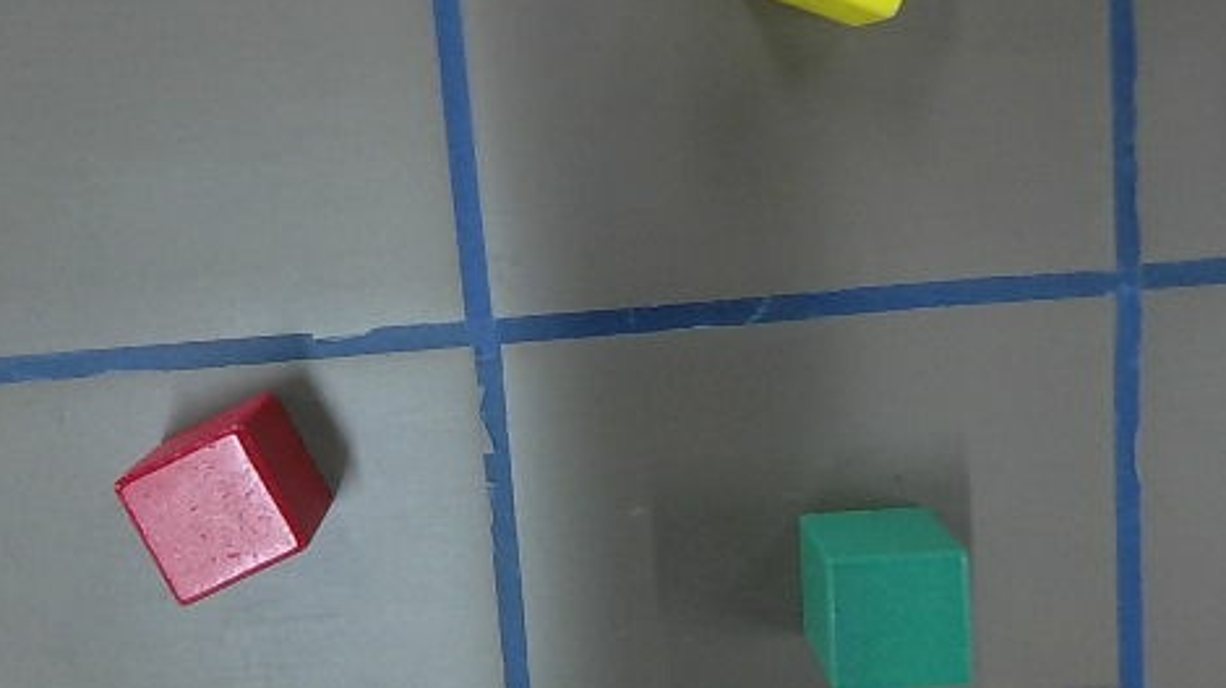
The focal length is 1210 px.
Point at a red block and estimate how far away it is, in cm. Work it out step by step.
Position in the image: (228, 496)
Opposite edges: (145, 540), (308, 459)
Span in pixels = √((308 - 145)² + (540 - 459)²) = 182 px
Actual span ≈ 5.8 cm
Depth = focal length · actual span / span in pixels = 1210 · 5.8 / 182 = 38.6 cm
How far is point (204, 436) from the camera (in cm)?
38.7
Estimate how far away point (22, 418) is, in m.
0.421
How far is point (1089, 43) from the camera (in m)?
0.410
